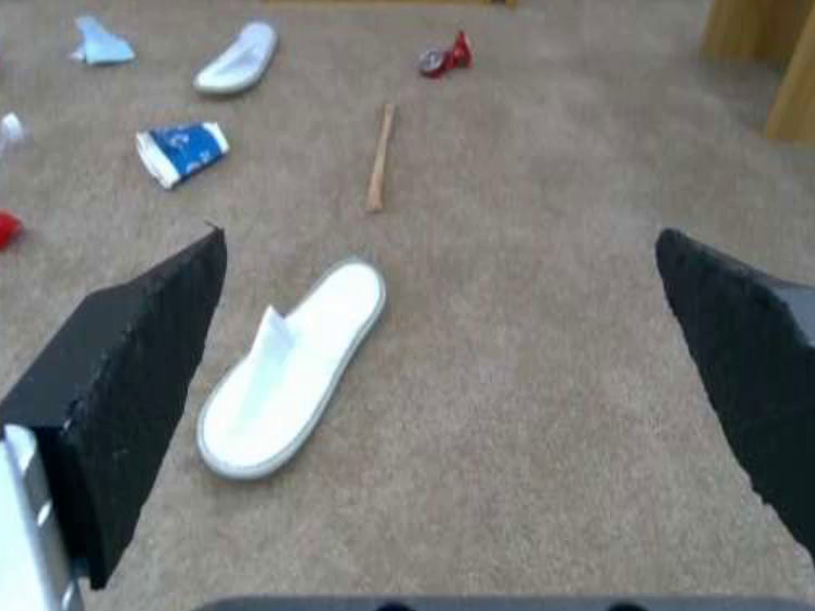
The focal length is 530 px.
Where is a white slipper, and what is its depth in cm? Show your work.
Location: (260, 414)
Endpoints: (254, 343), (332, 394)
Apparent size = √((332 − 254)² + (394 − 343)²) = 93 px
Physical size ≈ 9.2 cm
Distance = focal length × physical size / apparent size = 530 × 9.2 / 93 = 52.4 cm
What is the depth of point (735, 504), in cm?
51.4
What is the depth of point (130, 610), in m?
0.42
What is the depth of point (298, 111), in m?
0.93
